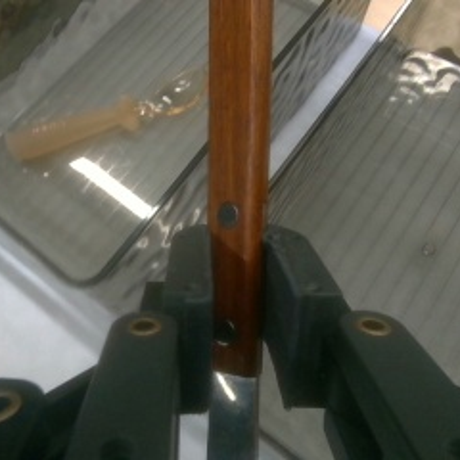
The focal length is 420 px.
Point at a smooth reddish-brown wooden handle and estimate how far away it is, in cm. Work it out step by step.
Pixel: (240, 62)
Opposite edges: (209, 188), (265, 188)
Size in pixels = 265 - 209 = 56 px
Physical size: about 1.1 cm
Depth = focal length * physical size / size in pixels = 420 * 1.1 / 56 = 8.3 cm
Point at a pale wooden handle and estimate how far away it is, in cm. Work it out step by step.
Pixel: (45, 138)
Opposite edges: (8, 147), (137, 112)
Size in pixels = sqrt((137 - 8)^2 + (147 - 112)^2) = 134 px
Physical size: about 8.1 cm
Depth = focal length * physical size / size in pixels = 420 * 8.1 / 134 = 25.4 cm
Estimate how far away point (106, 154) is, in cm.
26.3
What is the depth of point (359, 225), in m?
0.235
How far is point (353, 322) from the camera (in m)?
0.068
